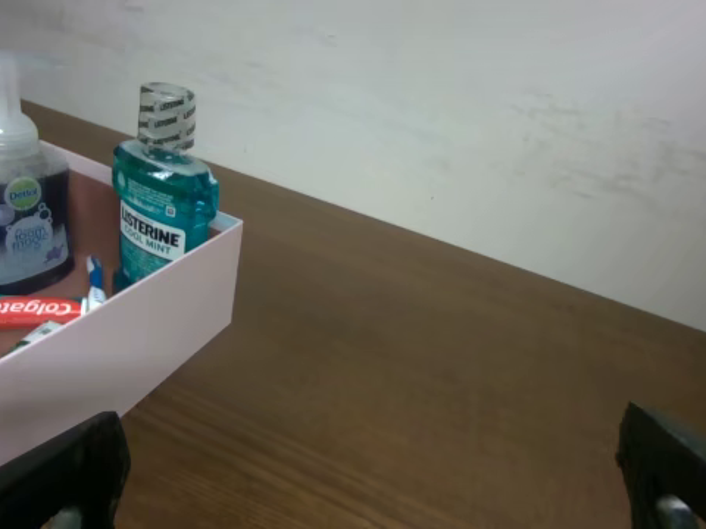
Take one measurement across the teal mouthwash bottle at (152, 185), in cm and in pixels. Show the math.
Physical size ≈ 6.8 cm
Endpoints: (113, 186), (216, 184)
Size in the image = sqrt((216 - 113)^2 + (186 - 184)^2) = 103 px
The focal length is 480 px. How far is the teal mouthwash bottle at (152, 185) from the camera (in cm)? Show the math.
Distance = focal length * physical size / size in the image = 480 * 6.8 / 103 = 31.7 cm
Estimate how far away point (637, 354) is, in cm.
49.8
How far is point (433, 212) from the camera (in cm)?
62.7
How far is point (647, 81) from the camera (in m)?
0.50
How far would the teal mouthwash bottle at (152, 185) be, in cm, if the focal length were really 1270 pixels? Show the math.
Distance = focal length * physical size / size in the image = 1270 * 6.8 / 103 = 83.8 cm
